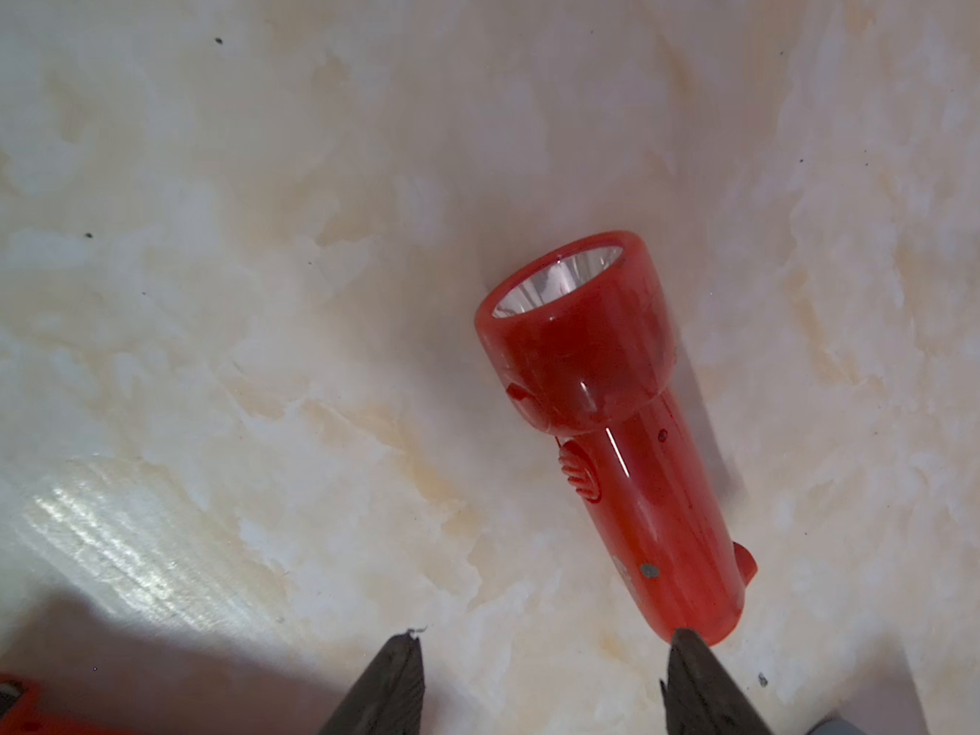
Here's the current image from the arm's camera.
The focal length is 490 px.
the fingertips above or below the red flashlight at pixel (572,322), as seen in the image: below
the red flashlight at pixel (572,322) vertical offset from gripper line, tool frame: up: 0.05 metres
